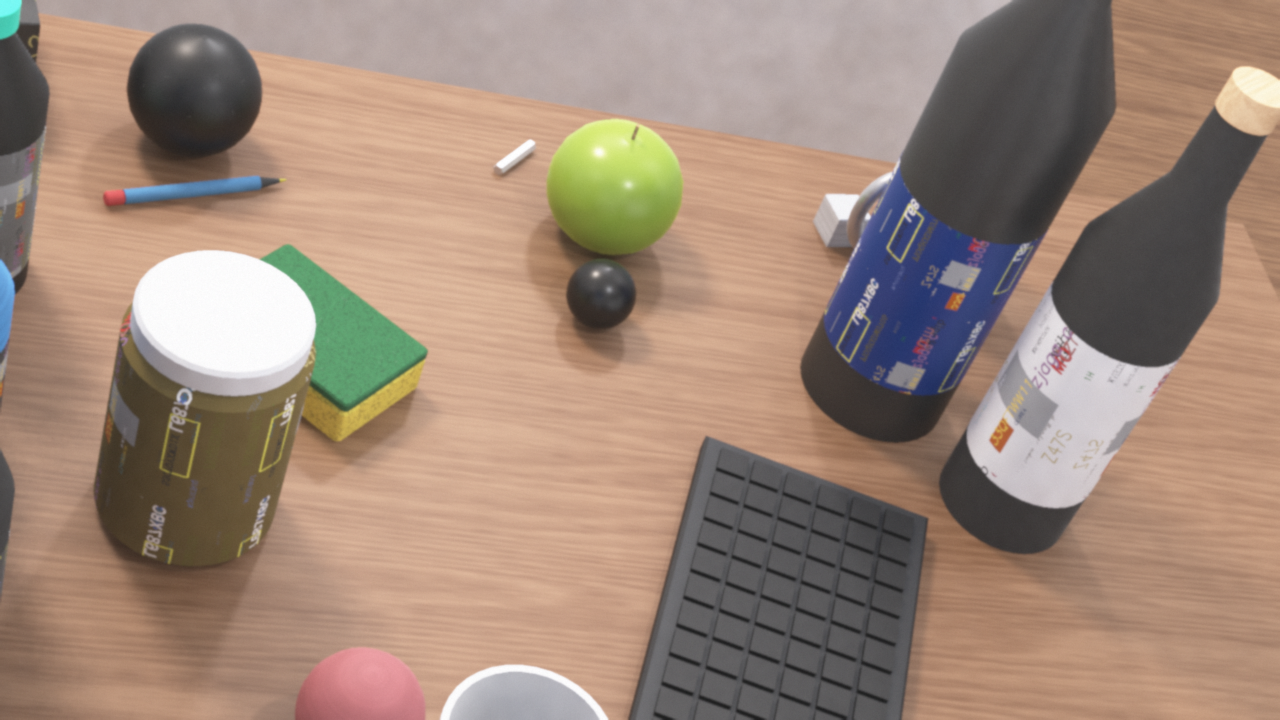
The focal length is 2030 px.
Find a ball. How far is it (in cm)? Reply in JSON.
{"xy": [194, 90], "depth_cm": 110.2}
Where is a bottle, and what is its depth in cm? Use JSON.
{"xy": [1106, 336], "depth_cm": 101.7}
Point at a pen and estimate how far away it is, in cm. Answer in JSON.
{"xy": [187, 190], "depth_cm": 112.4}
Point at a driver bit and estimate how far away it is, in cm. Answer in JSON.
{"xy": [514, 157], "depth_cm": 123.2}
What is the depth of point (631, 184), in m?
1.151
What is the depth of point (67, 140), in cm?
113.4
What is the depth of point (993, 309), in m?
1.099
